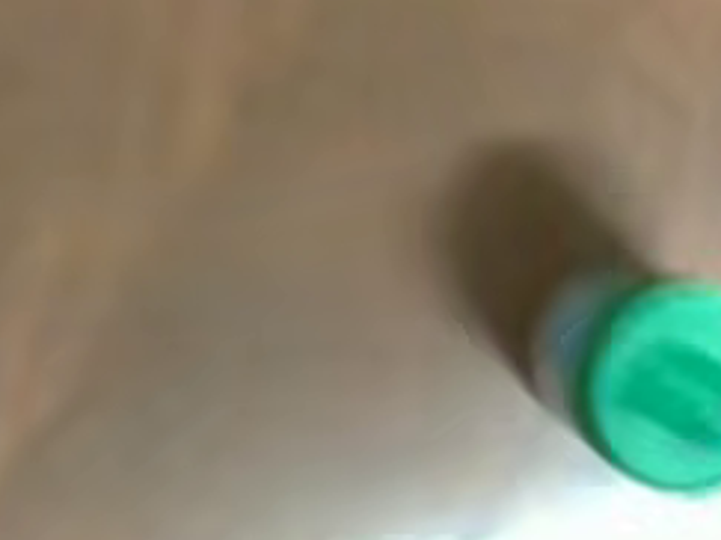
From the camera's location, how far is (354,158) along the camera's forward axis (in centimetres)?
36.3

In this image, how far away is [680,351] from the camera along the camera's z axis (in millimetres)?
284

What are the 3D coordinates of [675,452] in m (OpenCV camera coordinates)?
(0.095, 0.055, 0.284)

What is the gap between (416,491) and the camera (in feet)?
1.213

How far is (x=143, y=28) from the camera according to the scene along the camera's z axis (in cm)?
35.8

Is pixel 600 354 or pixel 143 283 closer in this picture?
pixel 600 354

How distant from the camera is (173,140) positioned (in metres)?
0.360

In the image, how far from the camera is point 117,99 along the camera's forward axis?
1.178 feet

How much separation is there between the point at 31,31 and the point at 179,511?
0.608 feet

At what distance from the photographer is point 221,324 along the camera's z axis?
364 mm

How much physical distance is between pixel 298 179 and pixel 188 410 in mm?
96

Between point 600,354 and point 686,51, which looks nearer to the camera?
point 600,354

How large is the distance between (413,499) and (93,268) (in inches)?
5.87

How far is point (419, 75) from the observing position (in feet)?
1.190

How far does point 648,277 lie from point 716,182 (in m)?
0.046

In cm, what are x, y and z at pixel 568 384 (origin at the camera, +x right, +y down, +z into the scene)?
(6.7, 3.7, 30.6)

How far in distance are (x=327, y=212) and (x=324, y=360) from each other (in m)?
0.056

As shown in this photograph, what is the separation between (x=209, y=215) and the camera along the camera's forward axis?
362 millimetres

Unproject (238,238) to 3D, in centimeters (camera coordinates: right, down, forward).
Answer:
(-4.5, -1.1, 36.3)

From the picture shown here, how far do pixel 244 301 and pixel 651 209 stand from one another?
16.0 cm

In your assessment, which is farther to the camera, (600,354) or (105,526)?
(105,526)
